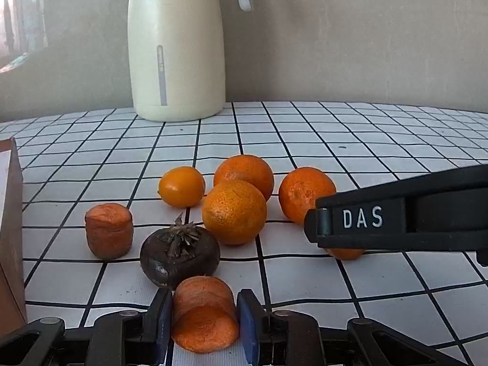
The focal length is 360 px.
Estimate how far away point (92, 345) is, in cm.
8.1
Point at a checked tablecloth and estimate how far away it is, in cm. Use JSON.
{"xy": [397, 149], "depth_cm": 35.6}
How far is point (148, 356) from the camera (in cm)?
9.5
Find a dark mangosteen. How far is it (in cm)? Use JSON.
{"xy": [180, 256], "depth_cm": 17.9}
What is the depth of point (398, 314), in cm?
16.0
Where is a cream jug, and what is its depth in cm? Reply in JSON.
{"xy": [178, 34], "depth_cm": 40.7}
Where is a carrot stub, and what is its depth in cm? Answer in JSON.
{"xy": [109, 230], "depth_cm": 20.5}
